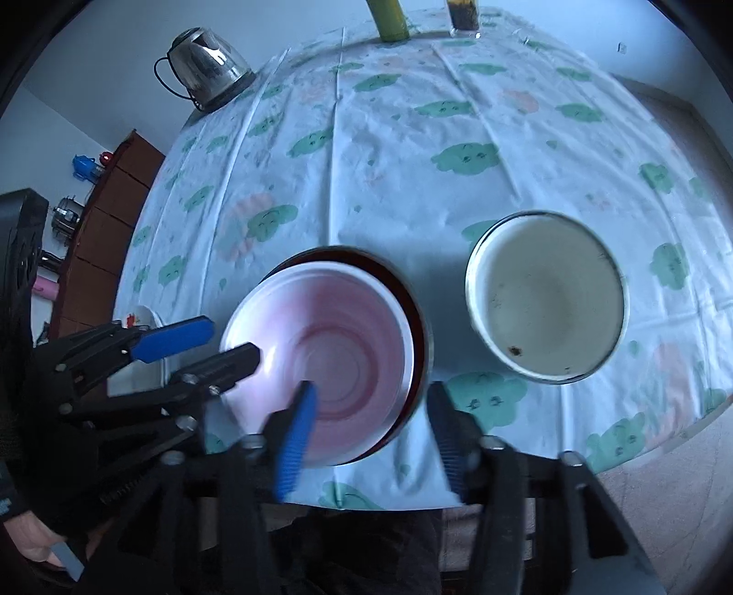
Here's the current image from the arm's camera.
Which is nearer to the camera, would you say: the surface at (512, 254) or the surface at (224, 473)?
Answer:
The surface at (224, 473)
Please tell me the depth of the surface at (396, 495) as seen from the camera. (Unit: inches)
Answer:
6.8 inches
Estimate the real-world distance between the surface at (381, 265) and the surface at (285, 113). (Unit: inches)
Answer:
14.4 inches
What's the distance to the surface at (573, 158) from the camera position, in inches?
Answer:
7.5 inches
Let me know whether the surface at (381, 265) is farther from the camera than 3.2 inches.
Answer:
Yep
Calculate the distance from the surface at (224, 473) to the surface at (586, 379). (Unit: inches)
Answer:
8.4 inches
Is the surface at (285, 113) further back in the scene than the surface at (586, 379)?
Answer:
Yep
